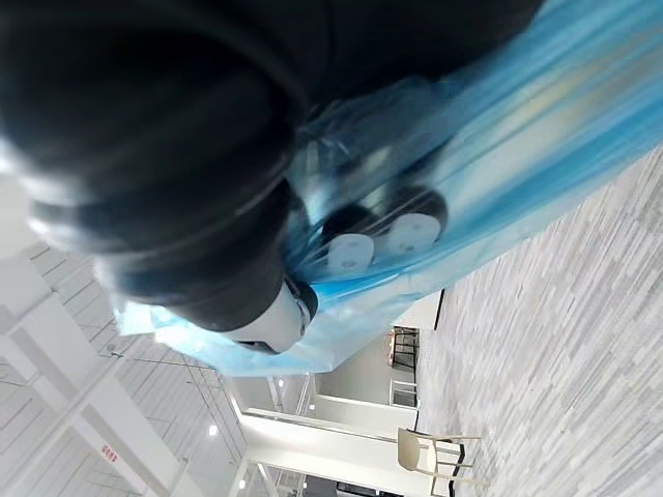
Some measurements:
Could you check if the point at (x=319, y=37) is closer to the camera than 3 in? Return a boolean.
true
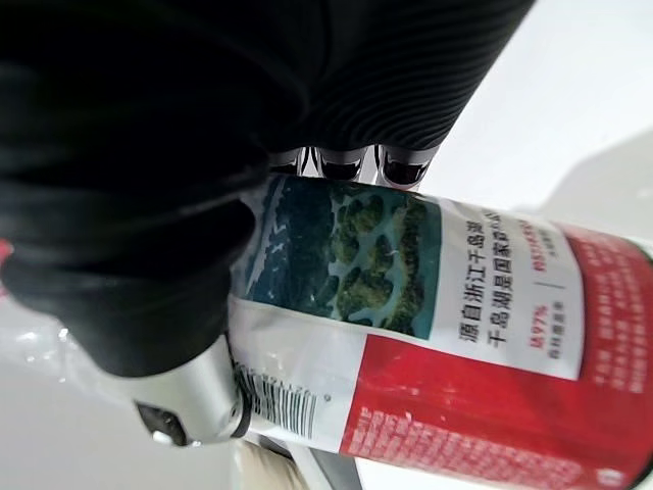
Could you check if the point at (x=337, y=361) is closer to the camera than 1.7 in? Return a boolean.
false
